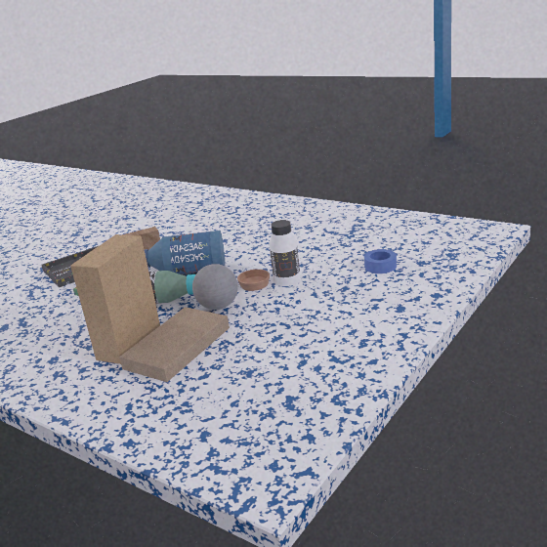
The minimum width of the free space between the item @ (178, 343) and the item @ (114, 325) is 0.9 centimetres.
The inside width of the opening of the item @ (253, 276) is 4.6 centimetres.
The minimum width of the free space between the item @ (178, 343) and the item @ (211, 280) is 1.5 centimetres.
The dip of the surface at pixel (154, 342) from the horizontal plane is 0°.
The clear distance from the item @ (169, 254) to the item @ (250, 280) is 4.2 centimetres.
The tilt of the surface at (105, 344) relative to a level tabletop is 90°.
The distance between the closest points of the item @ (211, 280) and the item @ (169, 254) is 7.0 centimetres.
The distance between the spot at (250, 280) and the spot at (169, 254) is 13.8 centimetres.
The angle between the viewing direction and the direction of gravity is 64°.
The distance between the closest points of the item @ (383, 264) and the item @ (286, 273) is 10.2 centimetres.
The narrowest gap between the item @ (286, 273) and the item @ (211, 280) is 6.8 centimetres.
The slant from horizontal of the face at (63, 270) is 1°.
